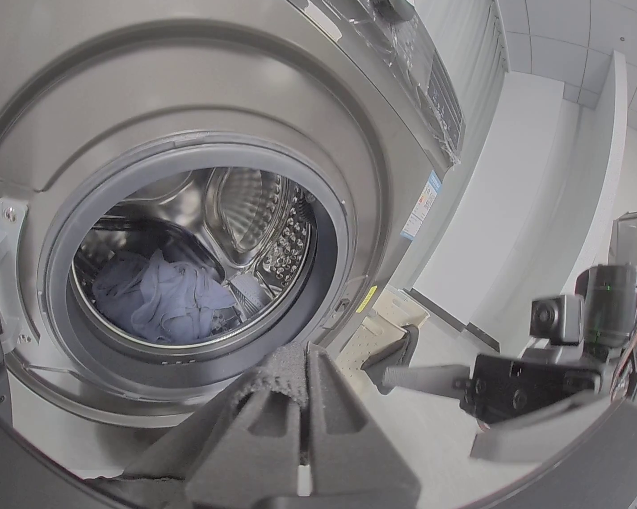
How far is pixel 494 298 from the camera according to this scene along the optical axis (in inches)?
80.33

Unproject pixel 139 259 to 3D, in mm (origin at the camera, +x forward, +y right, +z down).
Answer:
(339, -312, 17)

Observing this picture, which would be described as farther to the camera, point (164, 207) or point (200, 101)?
point (164, 207)

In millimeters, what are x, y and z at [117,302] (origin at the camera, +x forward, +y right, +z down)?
(288, -312, 87)

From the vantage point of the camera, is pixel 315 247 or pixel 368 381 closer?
pixel 315 247

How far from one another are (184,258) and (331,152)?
406mm

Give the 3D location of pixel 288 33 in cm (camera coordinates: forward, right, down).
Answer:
(10.9, -1.7, -14.2)

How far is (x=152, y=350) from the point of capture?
26.3 centimetres

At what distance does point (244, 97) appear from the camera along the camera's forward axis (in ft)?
0.42

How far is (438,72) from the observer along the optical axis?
0.22 metres

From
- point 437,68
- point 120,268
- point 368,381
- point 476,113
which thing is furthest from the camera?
point 476,113

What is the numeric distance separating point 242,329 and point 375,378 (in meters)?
0.50

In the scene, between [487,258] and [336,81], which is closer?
[336,81]

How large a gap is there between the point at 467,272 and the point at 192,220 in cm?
241.1

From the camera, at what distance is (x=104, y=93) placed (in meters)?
0.08

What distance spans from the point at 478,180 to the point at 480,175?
64mm

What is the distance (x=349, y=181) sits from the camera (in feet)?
0.77

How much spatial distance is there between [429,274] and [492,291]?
678mm

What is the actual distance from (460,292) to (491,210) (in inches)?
33.72

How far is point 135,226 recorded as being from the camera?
358mm

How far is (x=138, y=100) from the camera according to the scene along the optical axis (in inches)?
3.60

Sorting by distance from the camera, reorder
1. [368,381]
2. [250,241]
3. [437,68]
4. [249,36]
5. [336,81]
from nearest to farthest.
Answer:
1. [249,36]
2. [336,81]
3. [437,68]
4. [250,241]
5. [368,381]

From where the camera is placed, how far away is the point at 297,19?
105 mm
